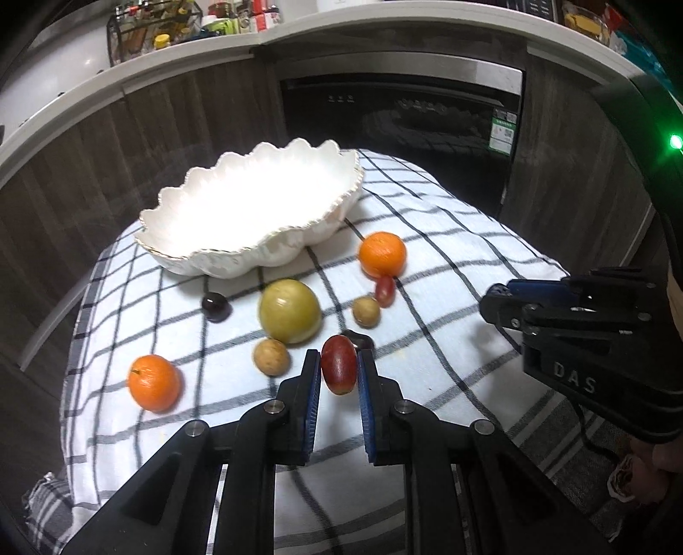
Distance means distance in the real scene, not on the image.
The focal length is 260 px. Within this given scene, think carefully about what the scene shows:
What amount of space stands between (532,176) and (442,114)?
0.206m

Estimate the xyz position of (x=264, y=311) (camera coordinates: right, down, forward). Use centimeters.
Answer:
(-5.2, 1.4, 18.1)

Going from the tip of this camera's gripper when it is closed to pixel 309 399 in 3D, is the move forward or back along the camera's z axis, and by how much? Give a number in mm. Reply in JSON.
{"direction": "back", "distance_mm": 50}

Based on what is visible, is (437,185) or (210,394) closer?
(210,394)

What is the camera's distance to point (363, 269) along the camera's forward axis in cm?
23.6

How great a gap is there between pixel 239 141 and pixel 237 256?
56.8 centimetres

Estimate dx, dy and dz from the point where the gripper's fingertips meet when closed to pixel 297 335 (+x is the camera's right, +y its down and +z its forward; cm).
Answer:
(-2.9, -0.3, 5.5)

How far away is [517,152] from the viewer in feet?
1.130

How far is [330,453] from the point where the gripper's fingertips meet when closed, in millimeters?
67

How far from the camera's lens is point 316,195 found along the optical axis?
34.5 centimetres

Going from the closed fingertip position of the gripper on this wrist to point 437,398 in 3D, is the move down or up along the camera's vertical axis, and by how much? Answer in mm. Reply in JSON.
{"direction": "down", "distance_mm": 38}

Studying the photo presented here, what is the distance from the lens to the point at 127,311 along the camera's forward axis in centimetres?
23.2

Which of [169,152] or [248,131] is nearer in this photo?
[169,152]

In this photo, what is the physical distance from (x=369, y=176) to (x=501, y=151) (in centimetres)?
26.5

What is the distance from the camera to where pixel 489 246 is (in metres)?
0.246

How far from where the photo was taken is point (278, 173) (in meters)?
0.374

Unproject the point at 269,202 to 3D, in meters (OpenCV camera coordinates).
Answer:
(-0.098, -0.126, 0.351)

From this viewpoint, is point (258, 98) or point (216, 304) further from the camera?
point (258, 98)

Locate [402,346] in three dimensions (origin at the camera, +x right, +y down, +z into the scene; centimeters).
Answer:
(4.8, 4.1, 19.0)

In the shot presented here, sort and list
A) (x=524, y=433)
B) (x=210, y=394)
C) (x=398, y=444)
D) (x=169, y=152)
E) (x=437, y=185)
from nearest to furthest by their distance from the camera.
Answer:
(x=398, y=444)
(x=524, y=433)
(x=210, y=394)
(x=437, y=185)
(x=169, y=152)

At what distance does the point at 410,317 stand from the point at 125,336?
11.32 inches

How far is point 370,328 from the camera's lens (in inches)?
8.04

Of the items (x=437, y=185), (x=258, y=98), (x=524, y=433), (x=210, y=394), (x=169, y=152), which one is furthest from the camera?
(x=258, y=98)

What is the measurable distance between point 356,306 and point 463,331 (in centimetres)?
8.9

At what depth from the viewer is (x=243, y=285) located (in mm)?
250

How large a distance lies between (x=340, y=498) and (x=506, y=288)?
16.8 cm

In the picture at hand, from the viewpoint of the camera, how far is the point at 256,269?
26.4 centimetres
